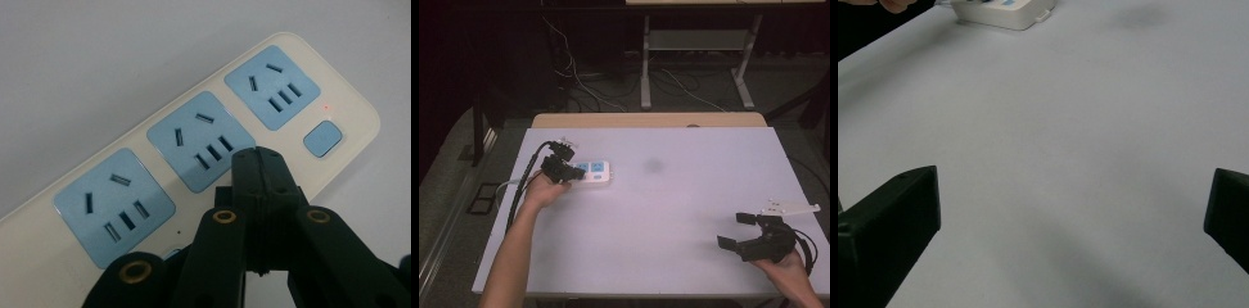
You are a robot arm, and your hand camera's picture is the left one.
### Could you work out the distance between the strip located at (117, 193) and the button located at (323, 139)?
~88mm

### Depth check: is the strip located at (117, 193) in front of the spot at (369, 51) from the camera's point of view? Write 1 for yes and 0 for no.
1

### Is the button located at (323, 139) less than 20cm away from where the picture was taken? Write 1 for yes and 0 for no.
1

